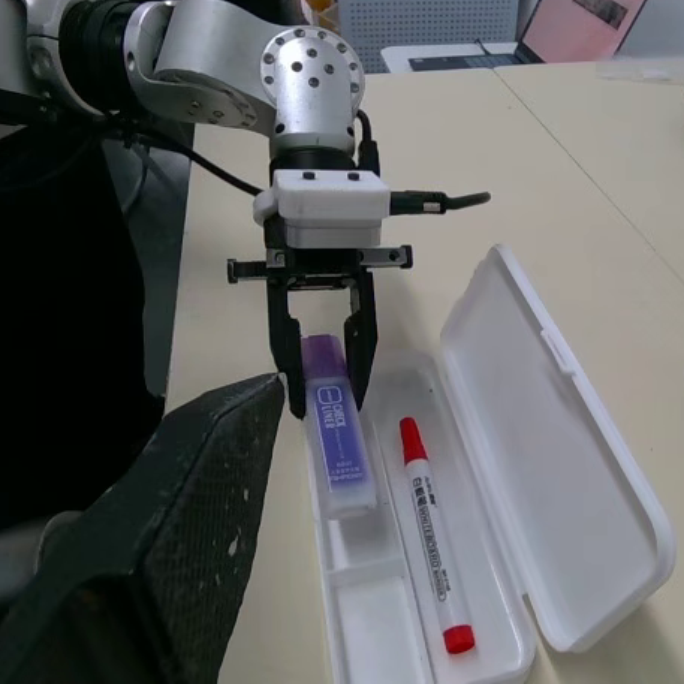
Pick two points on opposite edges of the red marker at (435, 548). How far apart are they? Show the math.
True size ≈ 12.6 cm
Endpoints: (402, 420), (462, 652)
Size in pixels = √((462 − 402)² + (652 − 420)²) = 240 px
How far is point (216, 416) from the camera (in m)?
0.077
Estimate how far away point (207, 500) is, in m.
0.070
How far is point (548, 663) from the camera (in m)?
0.249
